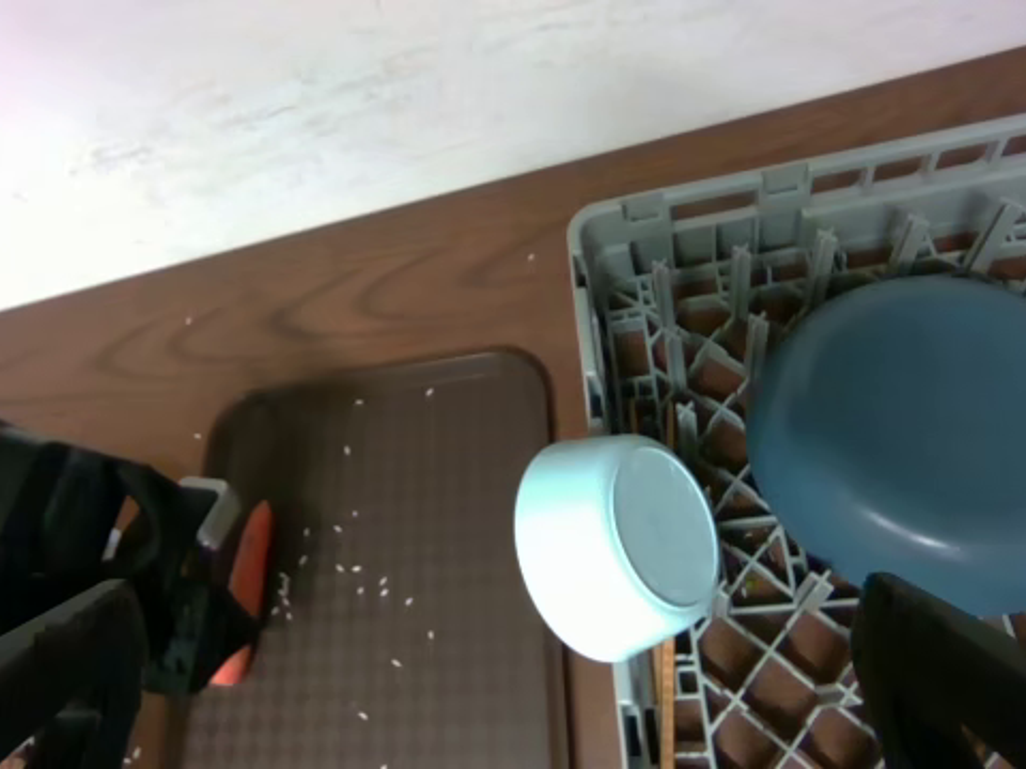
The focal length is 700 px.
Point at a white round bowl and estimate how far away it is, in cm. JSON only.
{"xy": [618, 552], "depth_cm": 32.0}
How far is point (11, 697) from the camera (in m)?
0.068
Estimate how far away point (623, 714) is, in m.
0.349
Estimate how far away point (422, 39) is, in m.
0.521
